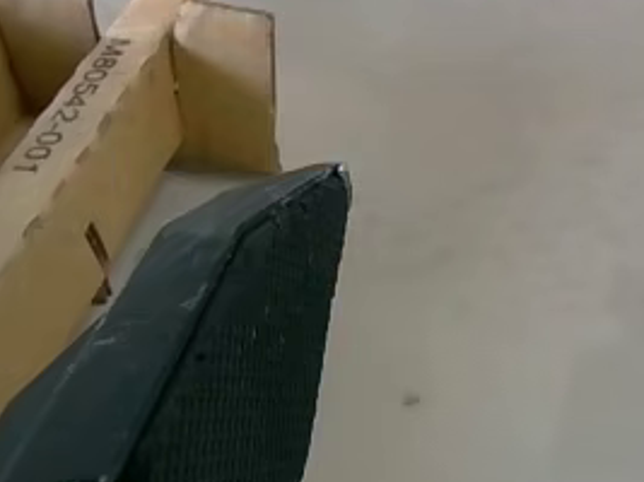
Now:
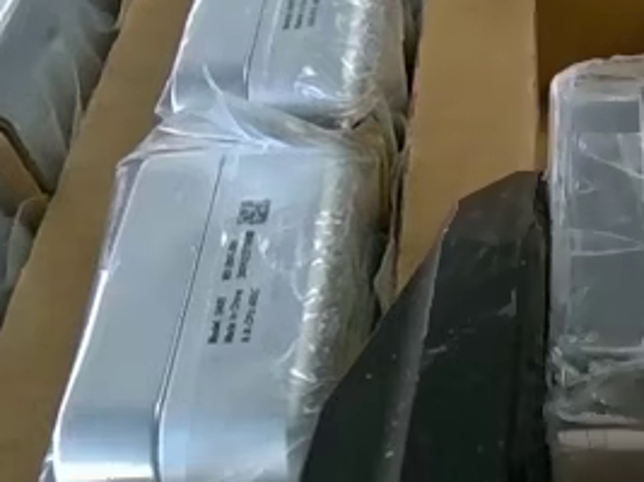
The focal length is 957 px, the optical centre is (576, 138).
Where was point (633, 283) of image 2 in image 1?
out of view
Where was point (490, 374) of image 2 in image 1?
on the gripper
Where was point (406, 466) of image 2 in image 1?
on the gripper
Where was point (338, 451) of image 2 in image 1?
on the gripper
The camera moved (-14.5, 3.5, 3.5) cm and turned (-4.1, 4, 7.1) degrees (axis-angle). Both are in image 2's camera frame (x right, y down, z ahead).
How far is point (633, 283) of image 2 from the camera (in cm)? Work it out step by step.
In image 1: out of view, so can't triangulate
Depth: about 7.7 cm
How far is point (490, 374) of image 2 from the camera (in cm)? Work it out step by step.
In image 1: it moves with the camera, so can't triangulate
Depth: about 6.3 cm
